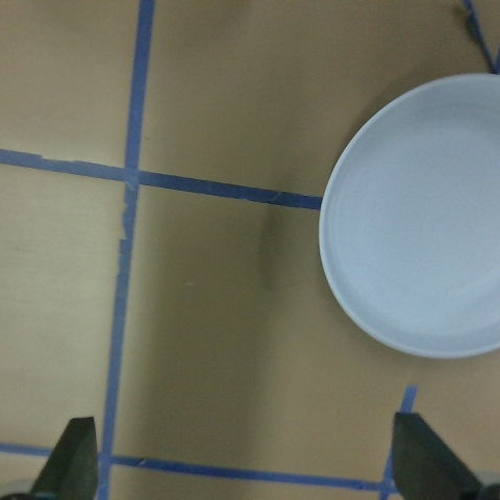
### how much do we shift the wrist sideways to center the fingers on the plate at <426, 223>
0.152 m right

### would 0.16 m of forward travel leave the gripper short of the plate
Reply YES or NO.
YES

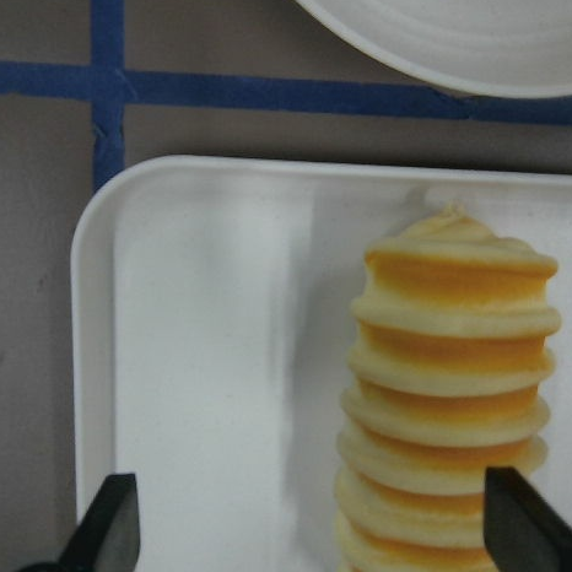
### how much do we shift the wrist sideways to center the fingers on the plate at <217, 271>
0.028 m left

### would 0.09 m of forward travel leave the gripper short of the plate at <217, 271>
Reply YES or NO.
NO

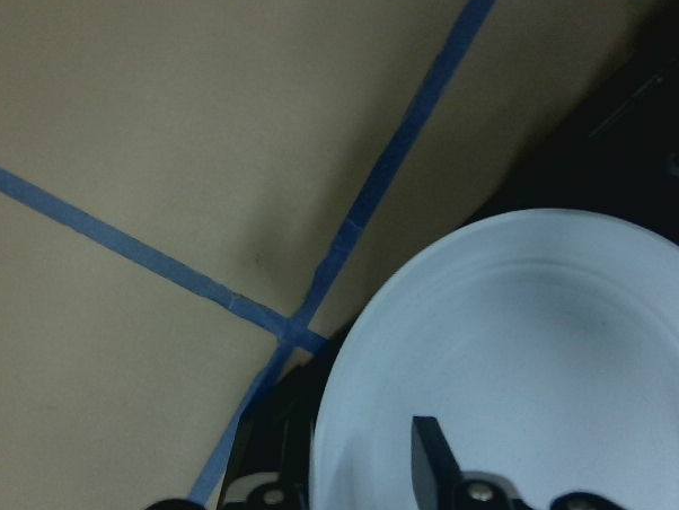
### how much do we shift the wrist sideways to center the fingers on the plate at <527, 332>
0.069 m right

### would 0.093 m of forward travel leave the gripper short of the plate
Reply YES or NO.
NO

